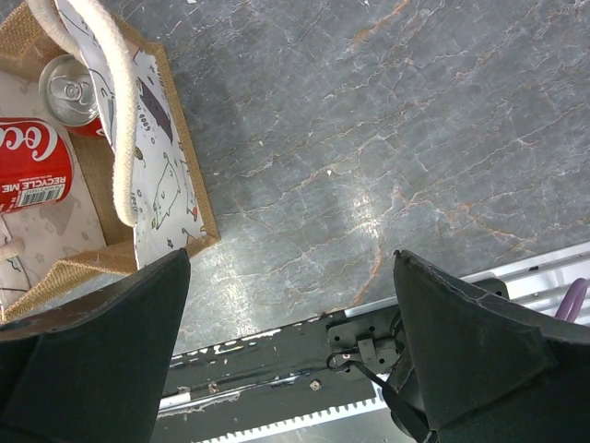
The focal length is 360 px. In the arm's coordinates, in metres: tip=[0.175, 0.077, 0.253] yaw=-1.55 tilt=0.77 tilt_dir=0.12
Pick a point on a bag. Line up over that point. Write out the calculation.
Bag: pixel (28, 48)
Where the gripper would land: (313, 211)
Error right in the picture ≈ -0.204 m
Error up in the picture ≈ 0.128 m
Picture right, in the arm's axes = (cos(yaw), sin(yaw)) = (cos(-1.55), sin(-1.55)) = (0.021, -1.000)
Picture up, in the arm's axes = (-sin(yaw), cos(yaw)) = (1.000, 0.021)
Move = error right * picture right + error up * picture up = -0.204 * (0.021, -1.000) + 0.128 * (1.000, 0.021) = (0.124, 0.207) m
Target = tip + move = (0.175, 0.077) + (0.124, 0.207) = (0.299, 0.284) m
Distance to move = sqrt(0.124^2 + 0.207^2) = 0.241 m
Lined up before the move (within 0.02 m)? 0.241 >= 0.02, so no
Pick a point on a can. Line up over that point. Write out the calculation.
Can: pixel (66, 91)
Where the gripper would land: (313, 211)
Error right in the picture ≈ -0.187 m
Error up in the picture ≈ 0.101 m
Picture right, in the arm's axes = (cos(yaw), sin(yaw)) = (cos(-1.55), sin(-1.55)) = (0.021, -1.000)
Picture up, in the arm's axes = (-sin(yaw), cos(yaw)) = (1.000, 0.021)
Move = error right * picture right + error up * picture up = -0.187 * (0.021, -1.000) + 0.101 * (1.000, 0.021) = (0.097, 0.189) m
Target = tip + move = (0.175, 0.077) + (0.097, 0.189) = (0.272, 0.266) m
Distance to move = sqrt(0.097^2 + 0.189^2) = 0.212 m
Lined up before the move (within 0.02 m)? 0.212 >= 0.02, so no
